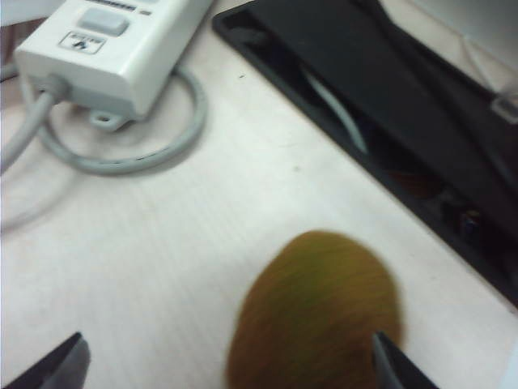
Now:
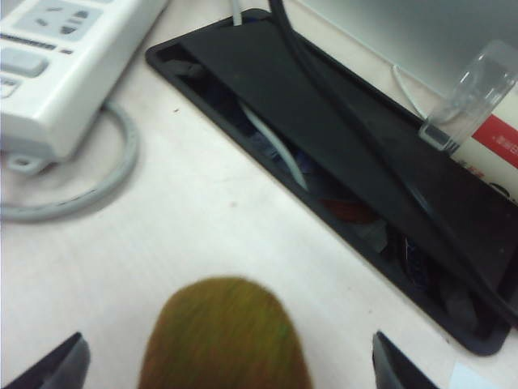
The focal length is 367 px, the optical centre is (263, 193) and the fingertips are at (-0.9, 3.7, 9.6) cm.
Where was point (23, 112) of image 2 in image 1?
[109, 68]
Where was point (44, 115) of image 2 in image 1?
[128, 72]
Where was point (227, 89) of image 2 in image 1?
[291, 57]
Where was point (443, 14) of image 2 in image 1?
out of view
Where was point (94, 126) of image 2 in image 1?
[165, 90]
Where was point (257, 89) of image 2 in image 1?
[323, 56]
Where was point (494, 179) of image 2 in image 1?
out of view
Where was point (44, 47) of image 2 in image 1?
[124, 8]
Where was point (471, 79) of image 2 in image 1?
out of view
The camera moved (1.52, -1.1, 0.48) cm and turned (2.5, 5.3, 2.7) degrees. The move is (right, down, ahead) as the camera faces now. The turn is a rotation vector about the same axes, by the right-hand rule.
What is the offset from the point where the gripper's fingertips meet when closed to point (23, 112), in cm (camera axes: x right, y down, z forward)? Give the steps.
In image 1: (109, 68)
Lens distortion: small
With the camera's turn undone = (109, 68) rotated by (-2.5, -5.3, -2.7) degrees = (64, 89)
Parallax in x = 64 - 23 = 41 px
Pixels from centre = 64 - 263 = -199 px
Depth = (focal length * move right - pixels from centre * move ahead) / parallax = (367 * 1.52 - (-199) * 0.48) / 41 = (557.84 - (-95.52)) / 41 = 653.36 / 41 = 15.9 cm
Right of the camera = (x - centre x) * depth / focal length = (23 - 263) * 15.9 / 367 = -10.4 cm
Down from the camera = (y - centre y) * depth / focal length = (112 - 193) * 15.9 / 367 = -3.5 cm
From the fingertips = (right, down, depth) - fingertips = (-10.4, -3.5, 15.9) - (-0.9, 3.7, 9.6) = (-9.5, -7.2, 6.3) cm
Would closing now pinch that exact spot? no
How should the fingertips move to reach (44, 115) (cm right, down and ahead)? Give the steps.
In image 1: (128, 72)
Lens distortion: small
With the camera's turn undone = (128, 72) rotated by (-2.5, -5.3, -2.7) degrees = (85, 92)
Parallax in x = 85 - 44 = 41 px
Pixels from centre = 85 - 263 = -178 px
Depth = (focal length * move right - pixels from centre * move ahead) / parallax = (367 * 1.52 - (-178) * 0.48) / 41 = (557.84 - (-85.44)) / 41 = 643.28 / 41 = 15.7 cm
Right of the camera = (x - centre x) * depth / focal length = (44 - 263) * 15.7 / 367 = -9.4 cm
Down from the camera = (y - centre y) * depth / focal length = (115 - 193) * 15.7 / 367 = -3.3 cm
From the fingertips = (right, down, depth) - fingertips = (-9.4, -3.3, 15.7) - (-0.9, 3.7, 9.6) = (-8.5, -7.0, 6.1) cm
Would closing now pinch that exact spot? no
